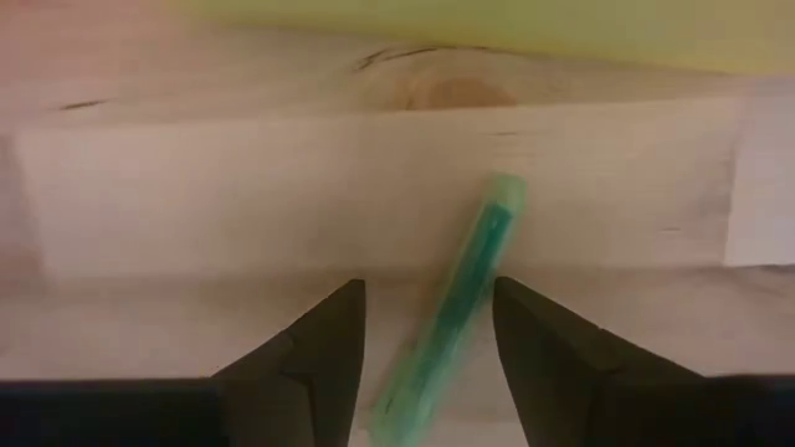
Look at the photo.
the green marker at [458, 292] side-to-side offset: right by 8 mm
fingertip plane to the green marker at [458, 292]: 5 mm
